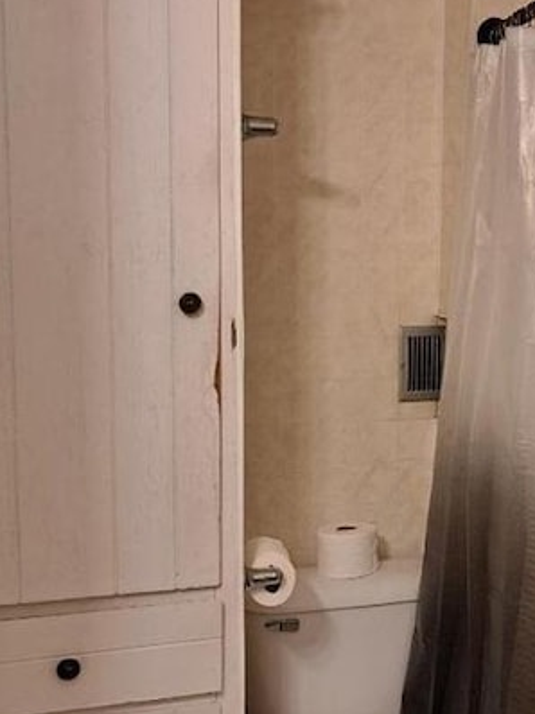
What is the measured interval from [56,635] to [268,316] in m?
0.84

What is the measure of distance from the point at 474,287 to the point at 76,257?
0.74m

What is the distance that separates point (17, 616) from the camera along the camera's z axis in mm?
1775

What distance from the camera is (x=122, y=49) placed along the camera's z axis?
172 cm

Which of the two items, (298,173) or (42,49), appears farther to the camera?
(298,173)

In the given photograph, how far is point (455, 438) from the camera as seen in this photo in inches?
82.0

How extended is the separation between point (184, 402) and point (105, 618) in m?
0.38

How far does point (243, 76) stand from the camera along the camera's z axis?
2.30 metres

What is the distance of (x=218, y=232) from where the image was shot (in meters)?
1.79

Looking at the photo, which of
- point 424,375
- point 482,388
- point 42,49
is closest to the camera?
point 42,49

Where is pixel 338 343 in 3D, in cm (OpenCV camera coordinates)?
(16, -3, 238)

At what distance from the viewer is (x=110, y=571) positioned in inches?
70.6

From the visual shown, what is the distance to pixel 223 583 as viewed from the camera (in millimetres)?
1851

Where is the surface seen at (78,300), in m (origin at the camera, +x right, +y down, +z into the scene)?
(-0.29, -0.09, 1.74)

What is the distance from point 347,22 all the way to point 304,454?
3.07 ft

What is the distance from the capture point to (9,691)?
1769mm

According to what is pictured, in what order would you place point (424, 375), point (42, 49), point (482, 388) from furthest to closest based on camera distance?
point (424, 375) → point (482, 388) → point (42, 49)

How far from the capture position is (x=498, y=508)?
1.99 meters

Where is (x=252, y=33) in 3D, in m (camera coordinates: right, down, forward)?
(-0.03, -0.67, 2.28)

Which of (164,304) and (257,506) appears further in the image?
(257,506)

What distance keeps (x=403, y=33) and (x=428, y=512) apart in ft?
3.43

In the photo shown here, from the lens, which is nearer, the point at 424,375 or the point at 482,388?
the point at 482,388

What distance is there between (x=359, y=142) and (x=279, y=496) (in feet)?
2.59
